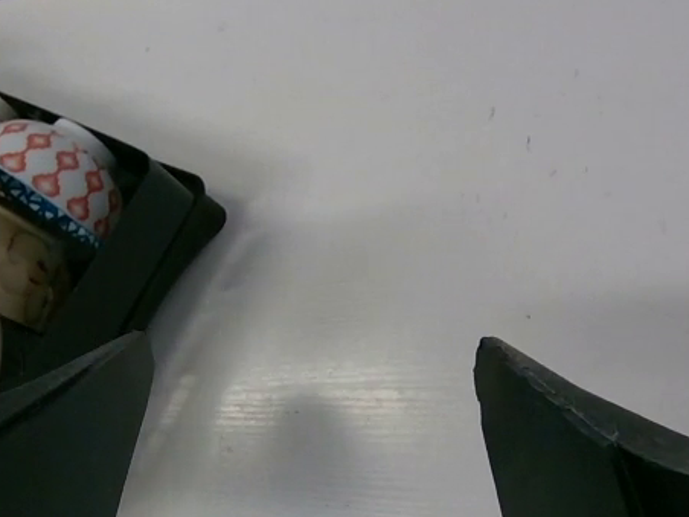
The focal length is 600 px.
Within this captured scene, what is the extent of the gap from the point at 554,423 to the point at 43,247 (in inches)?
14.74

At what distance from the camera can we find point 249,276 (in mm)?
454

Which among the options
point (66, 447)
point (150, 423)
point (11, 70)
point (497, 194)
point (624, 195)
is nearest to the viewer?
point (66, 447)

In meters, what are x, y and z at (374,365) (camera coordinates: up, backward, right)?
(-0.071, -0.397, 0.020)

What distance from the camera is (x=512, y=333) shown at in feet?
1.228

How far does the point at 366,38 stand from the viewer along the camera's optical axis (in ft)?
1.625

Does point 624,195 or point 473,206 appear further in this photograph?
point 473,206

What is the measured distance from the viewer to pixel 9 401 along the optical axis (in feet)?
0.313

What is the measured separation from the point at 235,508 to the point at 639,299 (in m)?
0.289

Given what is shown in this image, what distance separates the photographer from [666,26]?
41.1 cm

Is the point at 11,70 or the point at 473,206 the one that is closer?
the point at 473,206

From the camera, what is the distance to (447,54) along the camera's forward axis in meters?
0.463

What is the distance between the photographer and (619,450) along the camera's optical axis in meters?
0.078

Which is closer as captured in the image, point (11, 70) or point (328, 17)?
point (328, 17)

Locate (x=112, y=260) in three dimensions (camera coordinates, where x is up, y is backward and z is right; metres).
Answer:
(-0.001, -0.378, -0.148)

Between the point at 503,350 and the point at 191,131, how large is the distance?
45.0 cm

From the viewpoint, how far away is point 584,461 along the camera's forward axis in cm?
8.4

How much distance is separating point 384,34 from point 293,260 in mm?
201

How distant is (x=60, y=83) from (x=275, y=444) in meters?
0.448

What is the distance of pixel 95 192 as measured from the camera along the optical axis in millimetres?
387

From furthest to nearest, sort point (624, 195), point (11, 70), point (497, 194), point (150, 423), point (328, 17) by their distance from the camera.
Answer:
1. point (11, 70)
2. point (328, 17)
3. point (150, 423)
4. point (497, 194)
5. point (624, 195)

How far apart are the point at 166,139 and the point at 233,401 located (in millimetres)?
249

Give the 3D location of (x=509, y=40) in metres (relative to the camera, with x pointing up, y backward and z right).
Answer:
(0.161, -0.449, 0.122)
